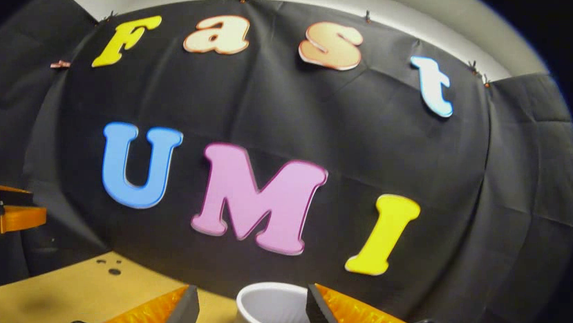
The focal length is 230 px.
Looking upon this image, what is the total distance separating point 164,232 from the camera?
24.06 inches

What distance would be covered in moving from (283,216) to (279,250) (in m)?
0.116

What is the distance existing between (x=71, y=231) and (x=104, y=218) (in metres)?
0.224

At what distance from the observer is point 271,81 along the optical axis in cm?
60.0

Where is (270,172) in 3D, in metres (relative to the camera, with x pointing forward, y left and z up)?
(0.598, 0.043, -0.034)

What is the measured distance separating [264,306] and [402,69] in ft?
2.792

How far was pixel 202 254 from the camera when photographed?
607 mm

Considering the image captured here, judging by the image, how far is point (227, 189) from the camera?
0.601 m

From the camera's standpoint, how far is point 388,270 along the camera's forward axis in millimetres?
564

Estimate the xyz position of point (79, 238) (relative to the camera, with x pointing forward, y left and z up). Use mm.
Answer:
(568, 872, -340)

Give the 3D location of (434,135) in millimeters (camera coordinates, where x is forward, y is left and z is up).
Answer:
(559, -452, 108)

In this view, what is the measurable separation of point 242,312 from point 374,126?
59.1cm

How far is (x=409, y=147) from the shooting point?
0.565 meters

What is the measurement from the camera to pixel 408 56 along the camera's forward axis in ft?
1.893

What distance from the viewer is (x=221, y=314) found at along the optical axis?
1.702ft

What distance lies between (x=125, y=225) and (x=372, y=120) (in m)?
0.908

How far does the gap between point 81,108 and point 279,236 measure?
38.78 inches

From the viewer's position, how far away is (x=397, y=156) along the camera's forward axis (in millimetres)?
568
